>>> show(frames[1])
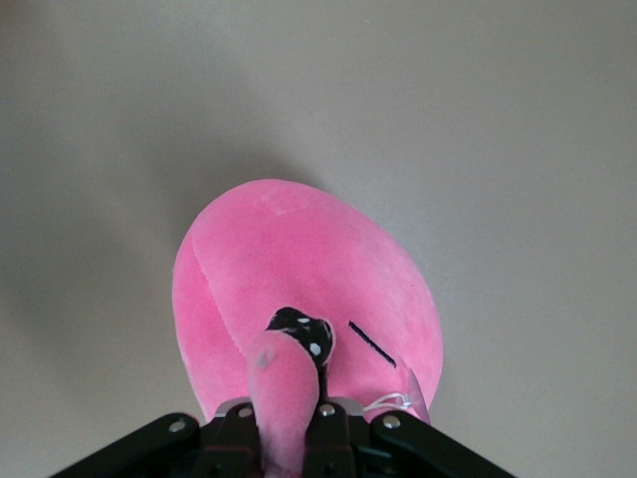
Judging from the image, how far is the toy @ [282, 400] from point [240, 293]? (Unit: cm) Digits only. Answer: 11.7
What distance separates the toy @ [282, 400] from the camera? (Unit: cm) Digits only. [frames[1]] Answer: 12.9
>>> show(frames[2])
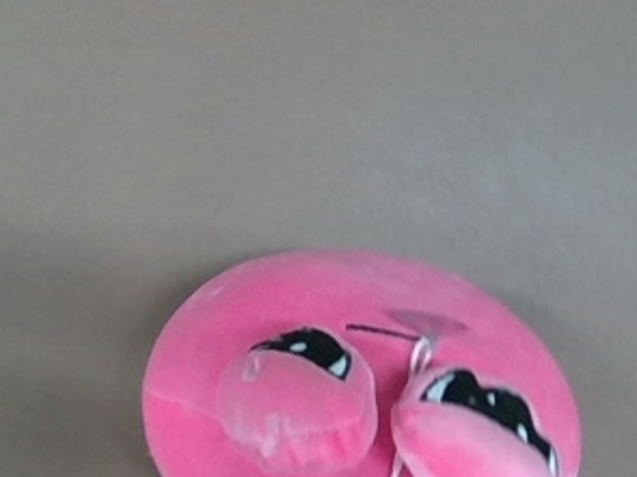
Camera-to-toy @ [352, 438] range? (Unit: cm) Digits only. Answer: 24.0
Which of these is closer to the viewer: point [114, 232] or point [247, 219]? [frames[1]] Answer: point [247, 219]
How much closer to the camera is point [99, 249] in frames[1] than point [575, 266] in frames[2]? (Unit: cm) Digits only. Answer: 6.4
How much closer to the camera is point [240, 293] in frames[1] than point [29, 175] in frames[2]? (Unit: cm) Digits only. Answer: 19.4
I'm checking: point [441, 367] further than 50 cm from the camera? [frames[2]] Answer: nope
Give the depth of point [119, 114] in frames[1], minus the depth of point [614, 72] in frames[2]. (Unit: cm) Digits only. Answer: -7.2
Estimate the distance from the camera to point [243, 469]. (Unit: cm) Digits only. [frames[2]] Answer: 29.4
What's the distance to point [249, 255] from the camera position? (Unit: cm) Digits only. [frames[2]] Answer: 42.8
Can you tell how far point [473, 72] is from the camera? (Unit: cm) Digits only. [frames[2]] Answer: 42.0
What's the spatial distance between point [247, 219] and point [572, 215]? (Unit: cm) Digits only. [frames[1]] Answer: 29.2
